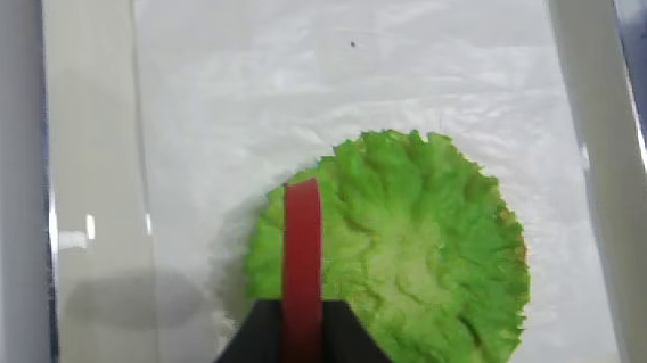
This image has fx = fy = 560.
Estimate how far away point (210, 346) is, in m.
0.22
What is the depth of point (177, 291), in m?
0.22
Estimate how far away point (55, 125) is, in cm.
21.8
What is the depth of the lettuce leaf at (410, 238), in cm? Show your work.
Physical span ~ 10.7 cm
Edge pixels: (324, 158), (519, 339)
Apparent span = sqrt((519 - 324)**2 + (339 - 158)**2) = 266 px
Depth = focal length * physical span / apparent span = 560 * 10.7 / 266 = 22.5 cm
